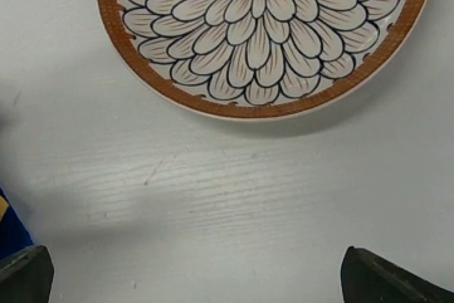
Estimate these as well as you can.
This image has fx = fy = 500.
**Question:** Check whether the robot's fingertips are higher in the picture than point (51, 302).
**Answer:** Yes.

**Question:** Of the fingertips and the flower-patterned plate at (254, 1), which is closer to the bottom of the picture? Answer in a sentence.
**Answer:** The fingertips are closer to the bottom edge than the flower-patterned plate at (254, 1).

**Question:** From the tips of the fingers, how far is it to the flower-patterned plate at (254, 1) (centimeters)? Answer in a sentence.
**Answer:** The flower-patterned plate at (254, 1) lies roughly 22.6 cm from the fingertips.

